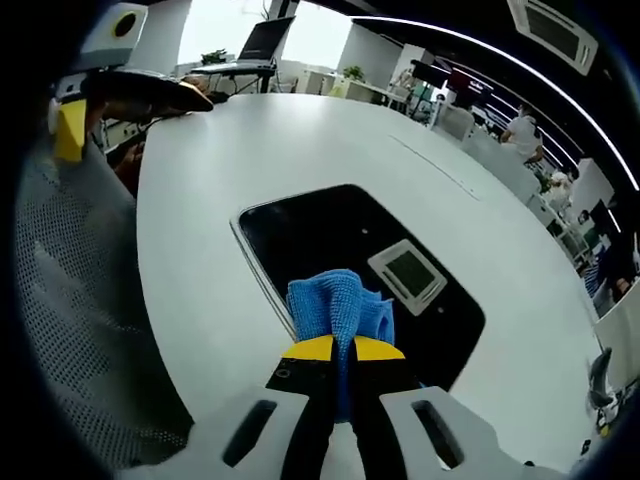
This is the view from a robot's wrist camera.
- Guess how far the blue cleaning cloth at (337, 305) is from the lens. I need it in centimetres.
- 11.4 cm
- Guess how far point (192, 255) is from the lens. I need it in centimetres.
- 14.3 cm
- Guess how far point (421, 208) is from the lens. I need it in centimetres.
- 27.7 cm
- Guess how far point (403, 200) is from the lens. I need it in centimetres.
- 27.7 cm
